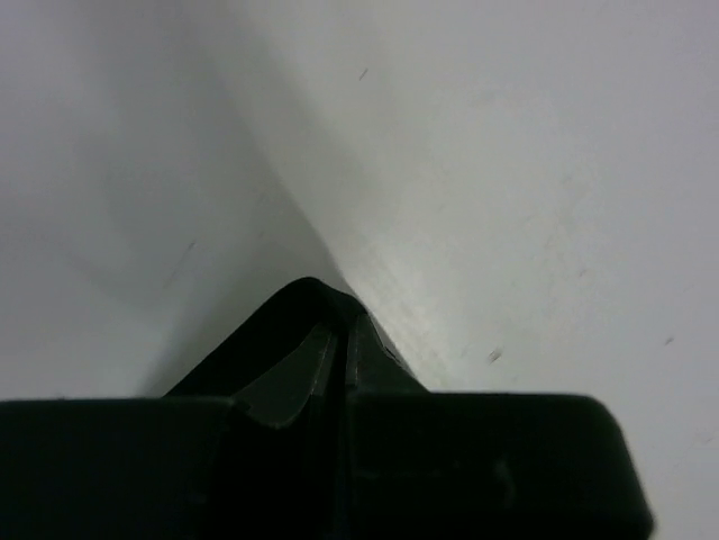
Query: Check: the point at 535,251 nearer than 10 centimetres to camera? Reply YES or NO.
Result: NO
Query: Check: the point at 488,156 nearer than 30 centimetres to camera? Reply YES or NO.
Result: YES
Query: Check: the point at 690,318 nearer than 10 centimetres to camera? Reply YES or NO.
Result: NO
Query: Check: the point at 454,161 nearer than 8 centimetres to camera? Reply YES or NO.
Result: NO
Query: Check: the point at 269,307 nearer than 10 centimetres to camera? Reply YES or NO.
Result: NO
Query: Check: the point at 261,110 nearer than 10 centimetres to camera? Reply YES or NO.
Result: NO
